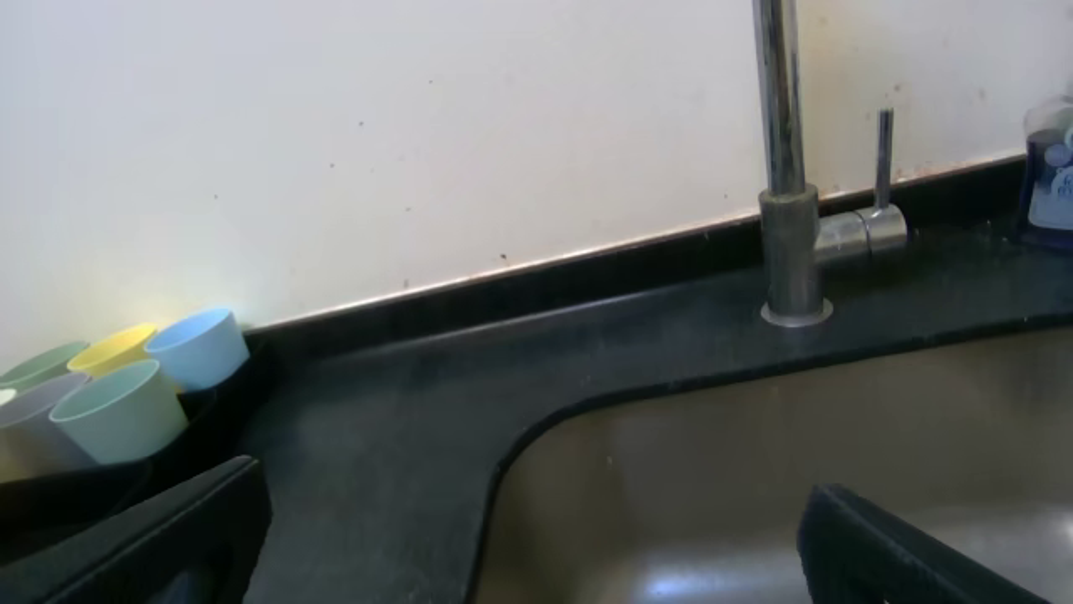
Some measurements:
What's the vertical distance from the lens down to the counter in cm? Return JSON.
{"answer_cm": 24.6}
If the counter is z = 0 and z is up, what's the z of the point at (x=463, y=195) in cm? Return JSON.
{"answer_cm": 12.5}
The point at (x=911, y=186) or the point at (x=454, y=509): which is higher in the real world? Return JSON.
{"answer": "point at (x=911, y=186)"}
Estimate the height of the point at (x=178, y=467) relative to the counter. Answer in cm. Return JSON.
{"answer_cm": 2.0}
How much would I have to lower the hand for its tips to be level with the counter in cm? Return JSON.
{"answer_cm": 17.2}
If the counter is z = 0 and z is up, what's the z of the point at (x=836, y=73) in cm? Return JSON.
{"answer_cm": 14.3}
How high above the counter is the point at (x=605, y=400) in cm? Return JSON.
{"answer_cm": 0.0}
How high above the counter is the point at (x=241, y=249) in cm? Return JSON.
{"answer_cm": 12.6}
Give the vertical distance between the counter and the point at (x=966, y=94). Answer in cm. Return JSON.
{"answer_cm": 10.2}
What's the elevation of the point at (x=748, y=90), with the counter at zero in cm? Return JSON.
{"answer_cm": 15.1}
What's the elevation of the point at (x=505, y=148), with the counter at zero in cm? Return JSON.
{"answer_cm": 15.4}
